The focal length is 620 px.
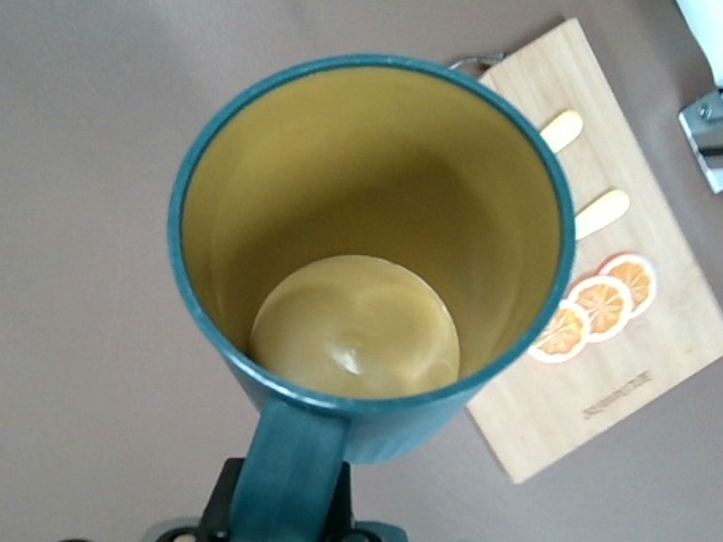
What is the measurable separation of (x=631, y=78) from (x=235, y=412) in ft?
1.47

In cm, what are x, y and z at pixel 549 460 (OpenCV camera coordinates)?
(17.2, 17.5, 57.1)

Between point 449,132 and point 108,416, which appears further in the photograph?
point 108,416

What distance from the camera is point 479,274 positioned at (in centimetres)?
17.6

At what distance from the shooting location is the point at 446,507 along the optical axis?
57.0 centimetres

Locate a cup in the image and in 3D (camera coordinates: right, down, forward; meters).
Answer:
(367, 265), at (0.002, -0.002, 0.217)

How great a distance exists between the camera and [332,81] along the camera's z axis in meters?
0.14

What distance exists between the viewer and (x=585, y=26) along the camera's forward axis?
0.53 meters

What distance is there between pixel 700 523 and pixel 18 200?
69.5cm

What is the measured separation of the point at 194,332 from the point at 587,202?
35.3 centimetres

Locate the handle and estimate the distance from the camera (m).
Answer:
(294, 479), 0.116 m

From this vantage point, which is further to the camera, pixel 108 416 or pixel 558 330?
pixel 558 330

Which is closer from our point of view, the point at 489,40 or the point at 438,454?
the point at 489,40

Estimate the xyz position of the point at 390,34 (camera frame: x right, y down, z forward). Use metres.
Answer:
(0.023, -0.194, 0.509)

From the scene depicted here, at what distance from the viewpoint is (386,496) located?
559 mm

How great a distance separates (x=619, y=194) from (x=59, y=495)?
0.55 metres

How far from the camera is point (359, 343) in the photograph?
0.21 m

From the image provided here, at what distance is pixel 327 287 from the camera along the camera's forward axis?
21.4 cm

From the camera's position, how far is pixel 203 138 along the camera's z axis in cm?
13.0
